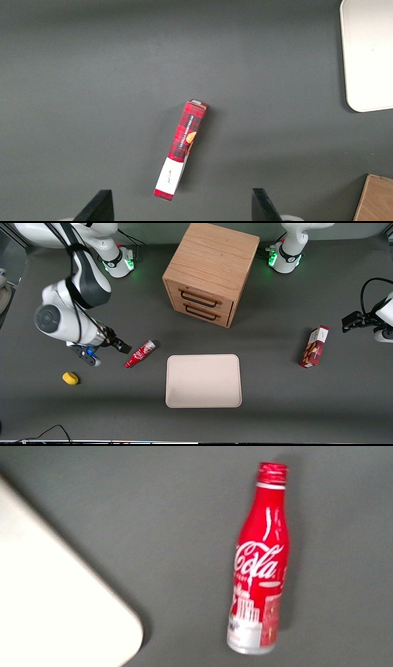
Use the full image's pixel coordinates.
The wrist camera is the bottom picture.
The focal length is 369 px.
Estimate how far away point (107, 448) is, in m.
0.368
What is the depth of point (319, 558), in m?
0.404
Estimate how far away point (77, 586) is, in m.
0.407
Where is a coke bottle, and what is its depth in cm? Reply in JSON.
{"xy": [260, 567], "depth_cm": 35.6}
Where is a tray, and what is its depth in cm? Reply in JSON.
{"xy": [20, 625], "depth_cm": 41.9}
